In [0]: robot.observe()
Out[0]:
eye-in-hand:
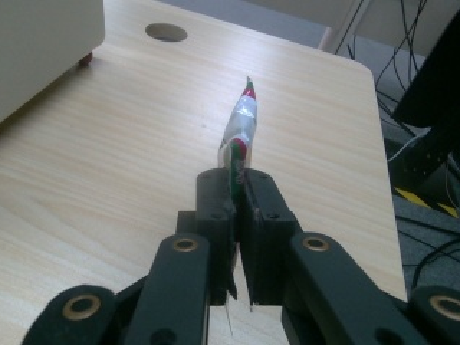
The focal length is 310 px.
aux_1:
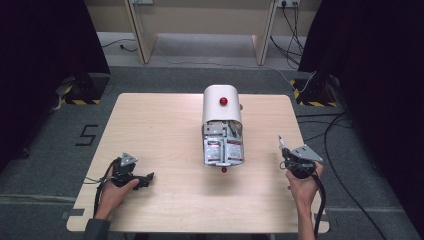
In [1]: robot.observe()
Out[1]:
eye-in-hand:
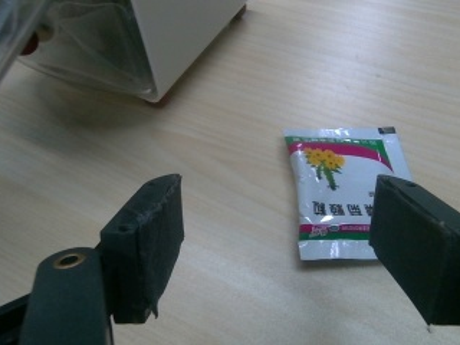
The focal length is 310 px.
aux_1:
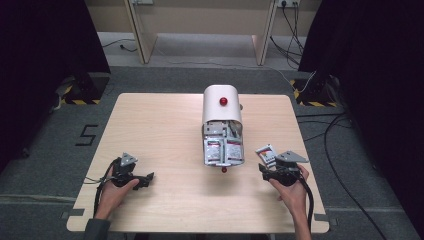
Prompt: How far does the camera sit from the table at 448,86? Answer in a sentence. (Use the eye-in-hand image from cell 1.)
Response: Along the camera's viewing axis, the table at 448,86 is 8.2 inches out.

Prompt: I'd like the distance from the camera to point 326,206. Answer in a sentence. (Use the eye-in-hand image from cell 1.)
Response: The distance from the camera to point 326,206 comes out to 5.9 inches.

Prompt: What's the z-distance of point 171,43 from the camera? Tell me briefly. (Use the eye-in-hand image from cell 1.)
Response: The distance between the lens and point 171,43 is 7.0 inches.

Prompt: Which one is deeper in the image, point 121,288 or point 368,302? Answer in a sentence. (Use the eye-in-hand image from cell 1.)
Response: Measured from the camera, the farther of point 368,302 and point 121,288 is point 368,302.

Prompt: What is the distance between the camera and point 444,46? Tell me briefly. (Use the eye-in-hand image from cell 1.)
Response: Measured from the camera, point 444,46 is 9.3 inches away.

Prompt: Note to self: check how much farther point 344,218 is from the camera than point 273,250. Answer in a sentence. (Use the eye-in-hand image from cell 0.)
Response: The difference in camera distance, point 344,218 minus point 273,250, is 5.8 inches.

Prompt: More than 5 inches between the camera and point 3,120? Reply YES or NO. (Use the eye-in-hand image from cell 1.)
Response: YES

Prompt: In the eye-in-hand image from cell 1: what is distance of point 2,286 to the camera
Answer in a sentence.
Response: From where the picture was taken, point 2,286 is about 5.8 inches away.

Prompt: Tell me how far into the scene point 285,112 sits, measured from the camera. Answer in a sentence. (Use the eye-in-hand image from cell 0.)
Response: From where the picture was taken, point 285,112 is about 11.6 inches away.

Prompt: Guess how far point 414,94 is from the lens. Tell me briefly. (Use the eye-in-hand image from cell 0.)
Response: From the lens, point 414,94 is about 46.6 inches away.

